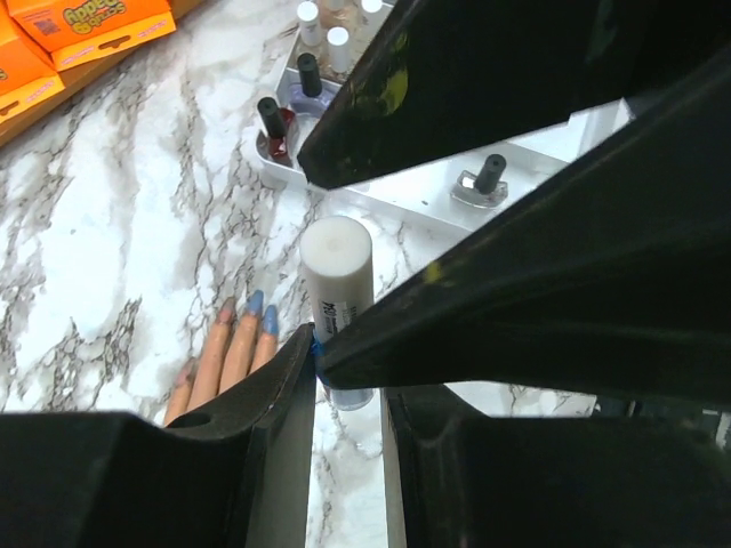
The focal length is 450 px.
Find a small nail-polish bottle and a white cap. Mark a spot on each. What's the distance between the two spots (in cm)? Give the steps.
Small nail-polish bottle: pixel (280, 120), depth ≈ 32.7 cm
White cap: pixel (338, 39), depth ≈ 31.5 cm
Gap across the image ≈ 6.9 cm
Depth gap = 32.7 - 31.5 = 1.2 cm
Straight-line distance = sqrt(gap across the image^2 + depth gap^2) = sqrt(6.9^2 + 1.2^2) = 7.0 cm
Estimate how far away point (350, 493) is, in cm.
34.9
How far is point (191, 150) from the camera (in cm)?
38.0
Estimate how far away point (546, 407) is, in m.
0.360
